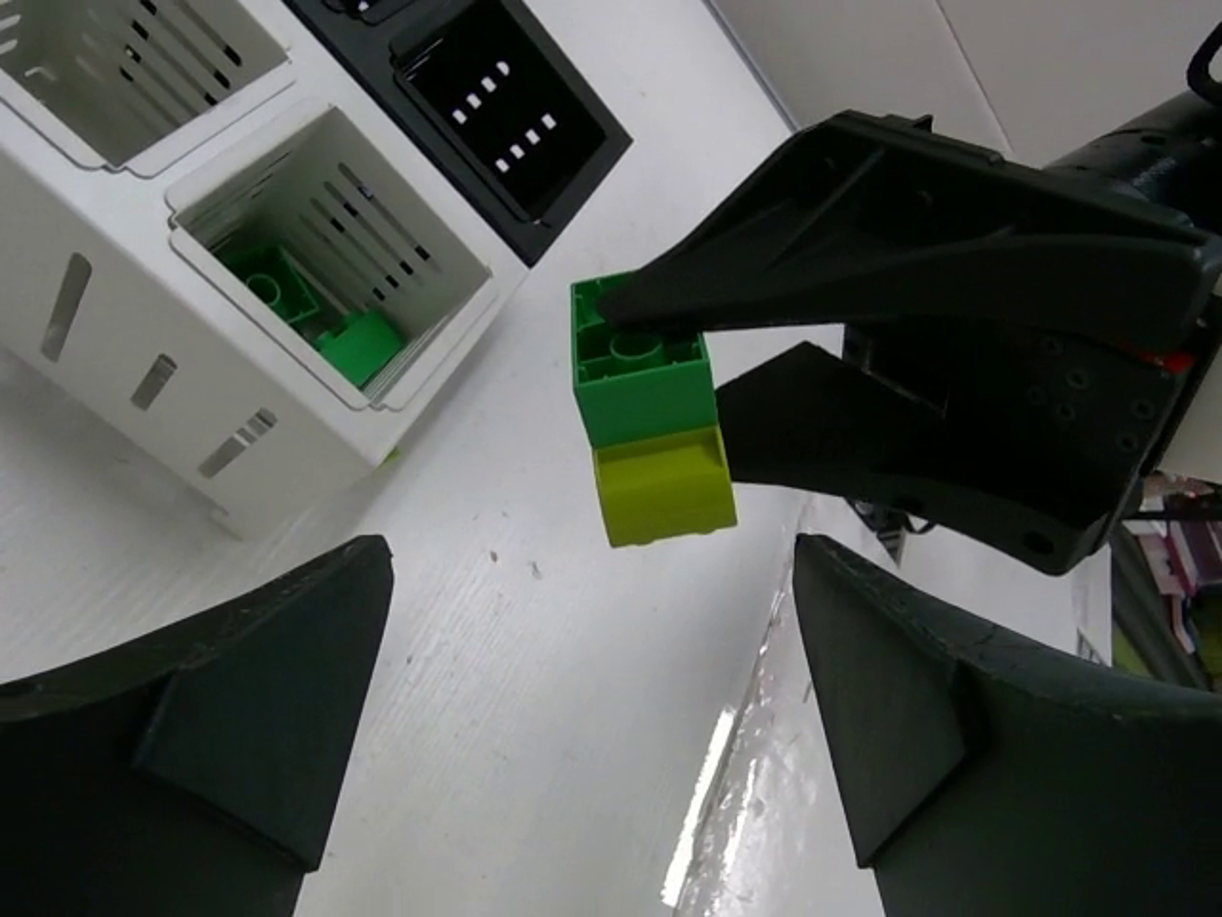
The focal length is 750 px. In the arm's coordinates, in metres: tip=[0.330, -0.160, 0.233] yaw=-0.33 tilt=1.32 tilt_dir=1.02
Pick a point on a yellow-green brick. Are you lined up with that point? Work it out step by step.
Yellow-green brick: at (663, 486)
Spot straight below the gripper: (263, 651)
Error right in the picture ≈ 0.026 m
Error up in the picture ≈ 0.020 m
Picture right, in the arm's axes = (cos(yaw), sin(yaw)) = (cos(-0.33), sin(-0.33)) = (0.946, -0.324)
Picture up, in the arm's axes = (-sin(yaw), cos(yaw)) = (0.324, 0.946)
Move = error right · picture right + error up · picture up = 0.026 · (0.946, -0.324) + 0.020 · (0.324, 0.946) = (0.031, 0.010) m
Target = tip + move = (0.330, -0.160) + (0.031, 0.010) = (0.361, -0.150) m
Length of the move = √(0.031² + 0.010²) = 0.033 m
Lined up (within 0.02 m)? 0.033 ≥ 0.02, so no
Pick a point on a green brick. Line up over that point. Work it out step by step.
Green brick: at (642, 386)
Spot straight below the gripper: (263, 651)
Error right in the picture ≈ 0.014 m
Error up in the picture ≈ 0.040 m
Picture right, in the arm's axes = (cos(yaw), sin(yaw)) = (cos(-0.33), sin(-0.33)) = (0.946, -0.324)
Picture up, in the arm's axes = (-sin(yaw), cos(yaw)) = (0.324, 0.946)
Move = error right · picture right + error up · picture up = 0.014 · (0.946, -0.324) + 0.040 · (0.324, 0.946) = (0.026, 0.033) m
Target = tip + move = (0.330, -0.160) + (0.026, 0.033) = (0.356, -0.127) m
Length of the move = √(0.026² + 0.033²) = 0.042 m
Lined up before moving (within 0.02 m)? 0.042 ≥ 0.02, so no
